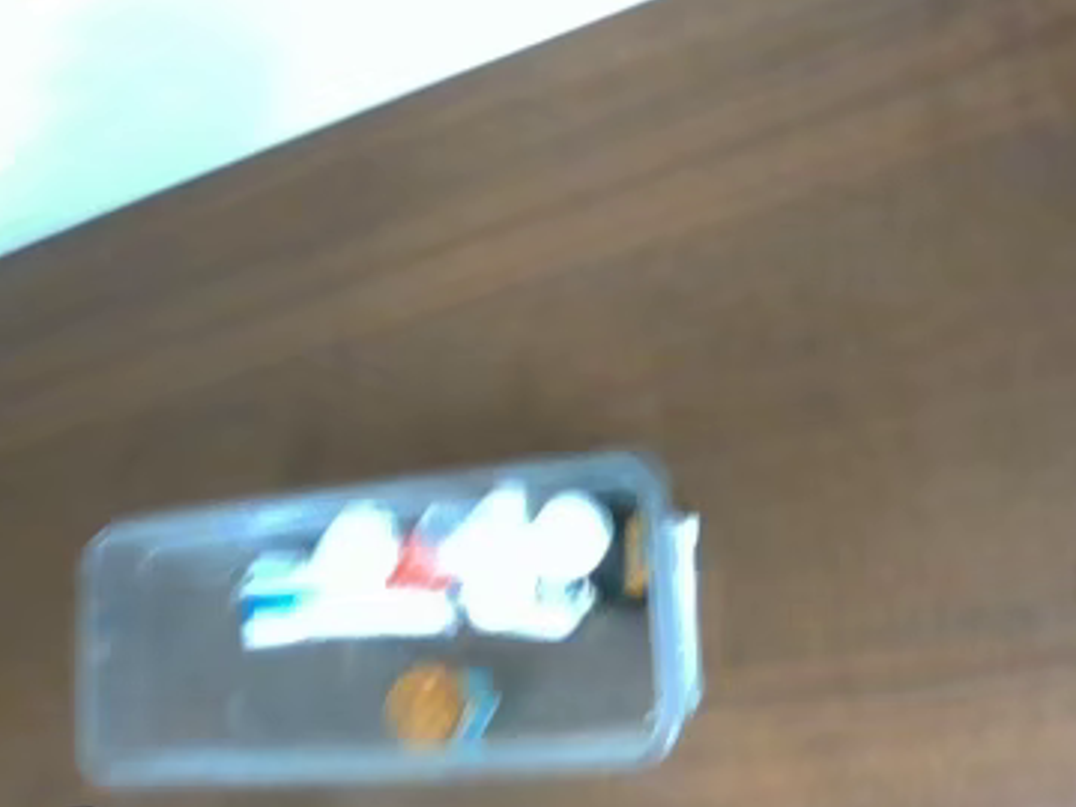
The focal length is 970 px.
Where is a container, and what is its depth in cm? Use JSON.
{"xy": [207, 715], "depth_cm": 59.5}
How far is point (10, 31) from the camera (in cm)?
52.4
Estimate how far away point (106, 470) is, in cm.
65.4
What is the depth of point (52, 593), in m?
0.653
